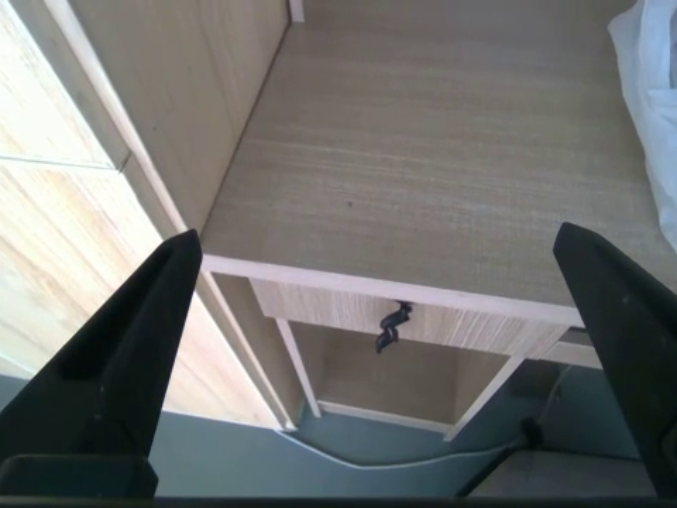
What is the distance between the camera and pixel <189, 250>? (in cm) A rough figure will do. Don't use digits. -> Twelve centimetres.
What is the distance between the camera and pixel <562, 328>? (in cm) A rough figure will do. Don't use digits. -> Forty centimetres.
What is the distance between the camera and pixel <285, 40>? (in cm) A rough figure will do. Don't use digits. -> Fifty-two centimetres.
What is the distance between the camera and pixel <217, 246>? (in cm) A rough figure will do. Don't use digits. -> Thirty-eight centimetres.
